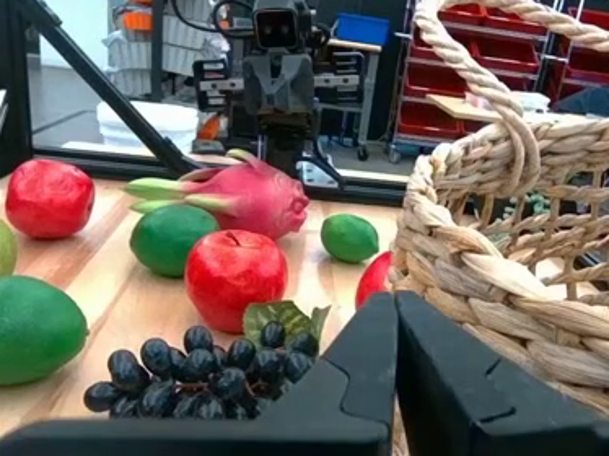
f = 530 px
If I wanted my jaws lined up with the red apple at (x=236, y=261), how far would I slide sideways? 8.8 cm left
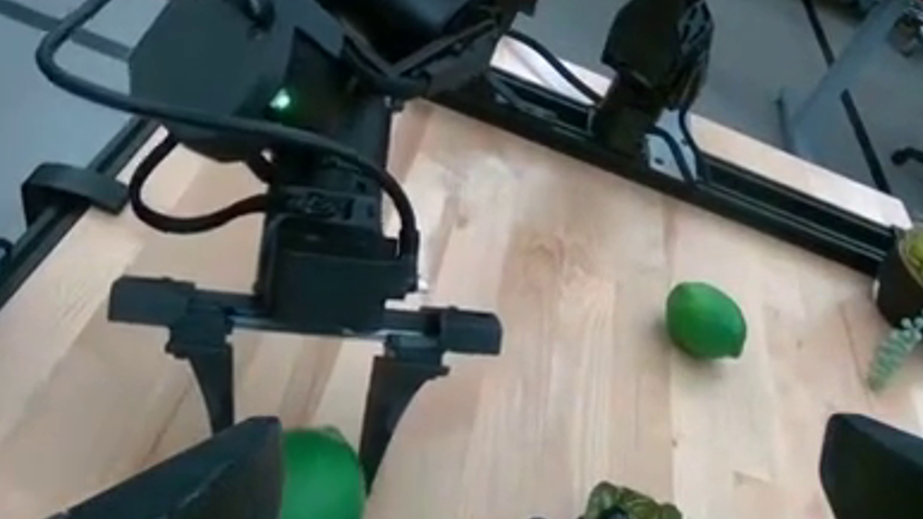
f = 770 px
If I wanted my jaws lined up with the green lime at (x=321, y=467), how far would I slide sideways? 8.2 cm left
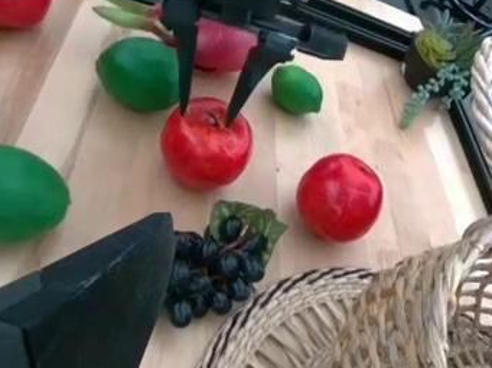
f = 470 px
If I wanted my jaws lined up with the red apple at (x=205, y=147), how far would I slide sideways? 8.5 cm left
